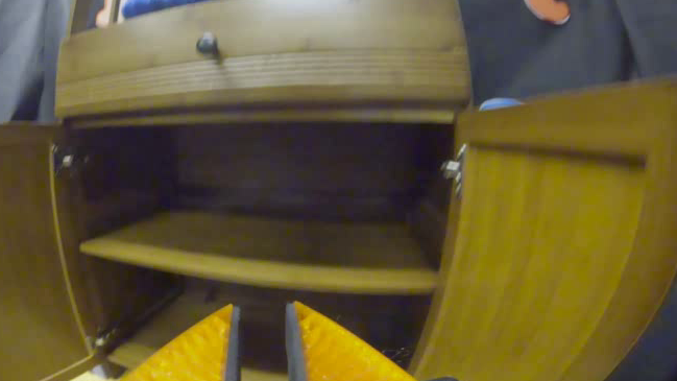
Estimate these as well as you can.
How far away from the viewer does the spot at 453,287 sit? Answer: 33.0 centimetres from the camera.
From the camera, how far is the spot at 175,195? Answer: The camera is 63.2 centimetres from the spot at 175,195.
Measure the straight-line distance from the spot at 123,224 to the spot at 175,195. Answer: Around 17.1 centimetres.
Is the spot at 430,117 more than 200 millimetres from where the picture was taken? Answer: yes
